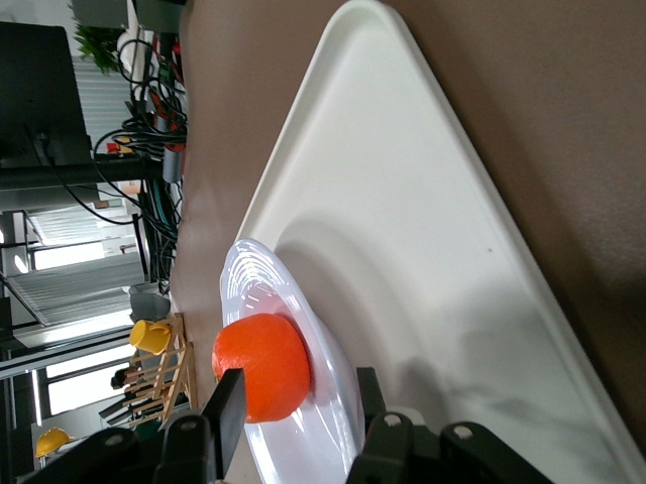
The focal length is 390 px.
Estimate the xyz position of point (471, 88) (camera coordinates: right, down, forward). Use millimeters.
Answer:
(49, -52, 129)

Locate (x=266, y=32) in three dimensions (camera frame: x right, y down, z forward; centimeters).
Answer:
(-4.0, -14.3, 26.2)

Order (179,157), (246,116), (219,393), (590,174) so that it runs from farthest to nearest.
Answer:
(179,157), (246,116), (219,393), (590,174)

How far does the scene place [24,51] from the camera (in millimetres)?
594

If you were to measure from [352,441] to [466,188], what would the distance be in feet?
0.368

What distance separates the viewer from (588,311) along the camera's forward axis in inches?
4.24

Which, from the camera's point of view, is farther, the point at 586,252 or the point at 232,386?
the point at 232,386

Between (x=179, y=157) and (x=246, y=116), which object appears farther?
(x=179, y=157)

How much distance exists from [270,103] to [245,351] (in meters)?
0.171

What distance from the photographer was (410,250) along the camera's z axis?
0.539 feet

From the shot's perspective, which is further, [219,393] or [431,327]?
[431,327]

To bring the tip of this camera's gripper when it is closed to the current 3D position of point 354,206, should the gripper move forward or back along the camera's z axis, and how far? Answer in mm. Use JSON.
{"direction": "forward", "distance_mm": 33}

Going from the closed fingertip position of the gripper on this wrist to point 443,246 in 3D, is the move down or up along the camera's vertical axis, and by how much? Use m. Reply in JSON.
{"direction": "up", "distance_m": 0.059}

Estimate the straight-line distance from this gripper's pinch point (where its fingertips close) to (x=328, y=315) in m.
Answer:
0.081

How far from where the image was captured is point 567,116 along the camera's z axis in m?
0.104

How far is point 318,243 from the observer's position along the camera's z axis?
0.782ft

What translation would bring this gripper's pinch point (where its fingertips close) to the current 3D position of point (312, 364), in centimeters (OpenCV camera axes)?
(0.3, 0.9, 5.8)

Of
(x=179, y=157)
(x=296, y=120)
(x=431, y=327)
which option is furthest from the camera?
(x=179, y=157)

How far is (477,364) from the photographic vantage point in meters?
0.142

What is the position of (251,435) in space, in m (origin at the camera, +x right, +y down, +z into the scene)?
(-0.063, 0.164, 0.332)

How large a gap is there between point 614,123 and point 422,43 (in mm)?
76

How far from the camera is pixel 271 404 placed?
0.205 meters

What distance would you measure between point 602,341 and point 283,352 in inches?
5.85

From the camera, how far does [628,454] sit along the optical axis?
100 mm

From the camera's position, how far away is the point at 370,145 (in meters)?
0.176

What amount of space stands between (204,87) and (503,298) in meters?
0.401

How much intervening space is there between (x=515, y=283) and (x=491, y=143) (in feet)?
0.150
